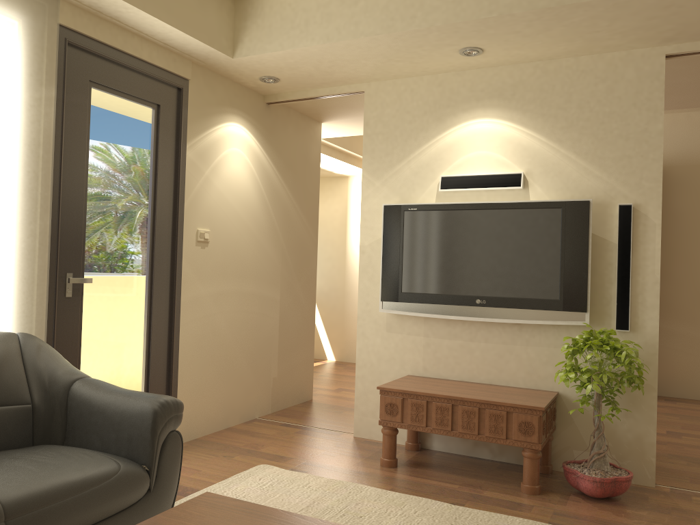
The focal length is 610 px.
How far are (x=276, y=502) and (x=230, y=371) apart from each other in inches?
63.1

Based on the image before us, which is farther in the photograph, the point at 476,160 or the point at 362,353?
the point at 362,353

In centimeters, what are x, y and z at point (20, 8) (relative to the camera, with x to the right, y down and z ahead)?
(-163, -126, 300)

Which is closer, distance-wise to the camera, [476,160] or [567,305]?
[567,305]

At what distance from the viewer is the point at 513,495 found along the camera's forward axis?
3.33 metres

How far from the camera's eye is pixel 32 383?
2.67 metres

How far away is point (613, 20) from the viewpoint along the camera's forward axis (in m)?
3.27

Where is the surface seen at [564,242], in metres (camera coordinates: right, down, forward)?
(1.31, -0.12, 3.70)

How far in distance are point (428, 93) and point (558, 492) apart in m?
2.69

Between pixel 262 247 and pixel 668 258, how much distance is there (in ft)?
14.3

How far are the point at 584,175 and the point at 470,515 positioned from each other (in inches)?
83.7

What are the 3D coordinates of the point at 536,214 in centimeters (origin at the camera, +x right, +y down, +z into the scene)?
(116, -30, 378)

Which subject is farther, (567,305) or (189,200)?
(189,200)

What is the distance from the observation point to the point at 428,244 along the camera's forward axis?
4.09 meters

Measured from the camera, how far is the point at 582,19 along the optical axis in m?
3.26

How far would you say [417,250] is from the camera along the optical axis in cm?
413

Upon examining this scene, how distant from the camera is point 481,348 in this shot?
4027mm

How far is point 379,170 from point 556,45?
1.43 metres

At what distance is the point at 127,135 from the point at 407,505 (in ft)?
8.82

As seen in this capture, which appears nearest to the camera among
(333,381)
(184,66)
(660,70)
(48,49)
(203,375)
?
(48,49)

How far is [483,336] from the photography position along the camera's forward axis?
4022 mm

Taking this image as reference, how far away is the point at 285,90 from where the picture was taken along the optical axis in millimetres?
4726

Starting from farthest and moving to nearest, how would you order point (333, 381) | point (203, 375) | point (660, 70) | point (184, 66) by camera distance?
point (333, 381)
point (203, 375)
point (184, 66)
point (660, 70)
